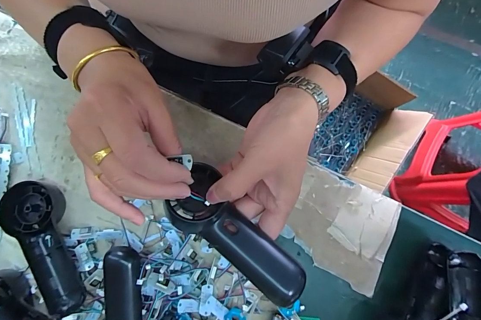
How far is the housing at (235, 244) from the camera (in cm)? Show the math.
Endpoints: (166, 200), (297, 300)
True size ≈ 14.7 cm
Size in the image = √((297 − 166)² + (300 − 200)²) = 165 px
Focal length ≈ 280 px
Distance from the camera = focal length × true size / size in the image = 280 × 14.7 / 165 = 24.9 cm
